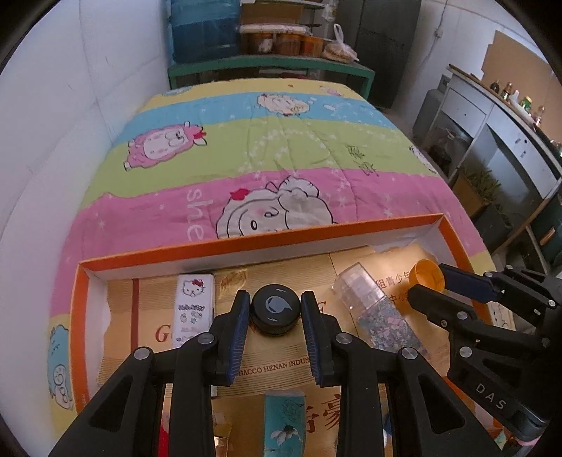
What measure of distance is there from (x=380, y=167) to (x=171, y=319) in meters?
0.268

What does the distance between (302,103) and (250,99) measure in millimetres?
91

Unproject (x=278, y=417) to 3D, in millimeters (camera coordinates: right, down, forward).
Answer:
(1, 92, 86)

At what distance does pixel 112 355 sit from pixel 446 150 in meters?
1.634

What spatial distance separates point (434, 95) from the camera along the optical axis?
94.6 cm

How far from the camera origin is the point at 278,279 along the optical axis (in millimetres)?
146

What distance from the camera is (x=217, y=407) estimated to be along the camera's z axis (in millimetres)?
94

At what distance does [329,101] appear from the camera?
345 mm

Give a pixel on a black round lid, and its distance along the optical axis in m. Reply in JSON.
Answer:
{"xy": [275, 309], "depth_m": 0.118}

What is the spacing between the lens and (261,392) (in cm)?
10.3

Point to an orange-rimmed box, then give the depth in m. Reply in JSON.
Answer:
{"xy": [256, 243], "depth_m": 0.132}

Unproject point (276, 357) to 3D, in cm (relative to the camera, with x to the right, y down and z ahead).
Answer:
(0.0, 6.9, 11.7)

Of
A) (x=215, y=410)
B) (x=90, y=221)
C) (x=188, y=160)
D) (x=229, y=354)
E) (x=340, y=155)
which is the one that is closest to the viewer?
(x=229, y=354)

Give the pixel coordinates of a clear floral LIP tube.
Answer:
(377, 309)

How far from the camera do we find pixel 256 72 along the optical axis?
108.3 cm

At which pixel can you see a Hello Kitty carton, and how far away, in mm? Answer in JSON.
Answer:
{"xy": [195, 306], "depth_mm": 119}

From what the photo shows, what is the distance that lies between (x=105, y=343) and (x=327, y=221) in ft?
0.665

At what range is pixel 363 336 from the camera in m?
0.124

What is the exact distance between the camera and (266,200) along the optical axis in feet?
0.610

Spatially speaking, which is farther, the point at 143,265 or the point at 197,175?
the point at 197,175

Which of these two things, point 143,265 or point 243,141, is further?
point 243,141
